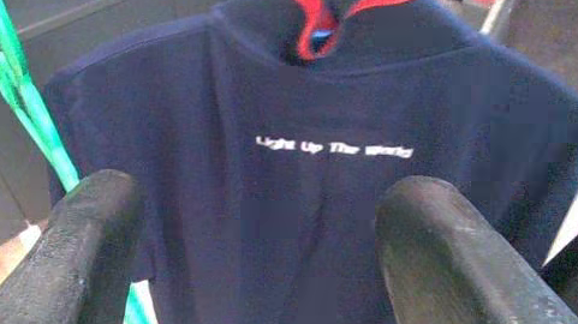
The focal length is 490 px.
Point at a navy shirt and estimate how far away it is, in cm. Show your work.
Location: (262, 154)
Edges: (145, 279), (558, 81)
Size in the image = sqrt((558 - 145)**2 + (279 - 81)**2) = 458 px
Actual size ~ 36.7 cm
Depth = focal length * actual size / size in the image = 490 * 36.7 / 458 = 39.3 cm
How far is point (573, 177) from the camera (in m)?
0.31
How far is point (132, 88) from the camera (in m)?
0.32
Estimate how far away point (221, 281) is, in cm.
47.7
